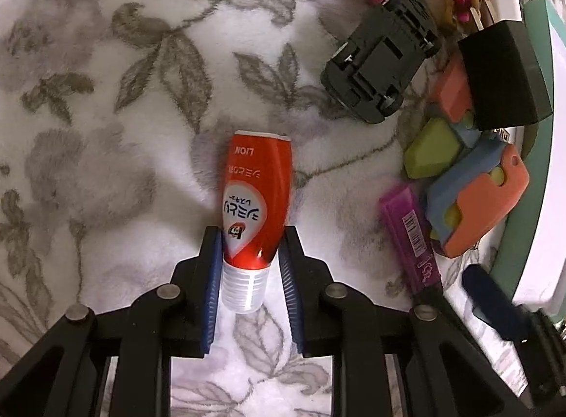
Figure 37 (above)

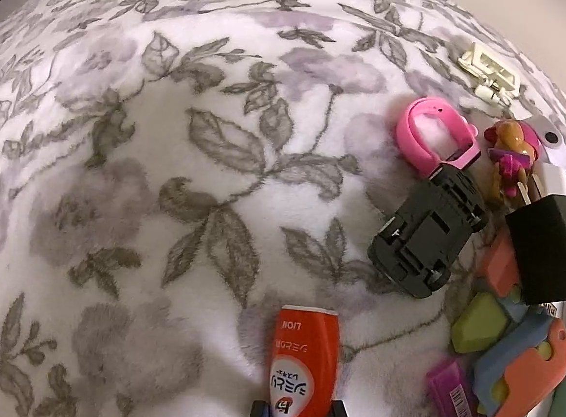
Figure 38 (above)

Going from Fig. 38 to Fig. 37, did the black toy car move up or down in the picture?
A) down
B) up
B
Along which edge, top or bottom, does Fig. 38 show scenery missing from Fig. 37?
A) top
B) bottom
A
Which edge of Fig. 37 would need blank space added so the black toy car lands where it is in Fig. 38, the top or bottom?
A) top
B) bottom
A
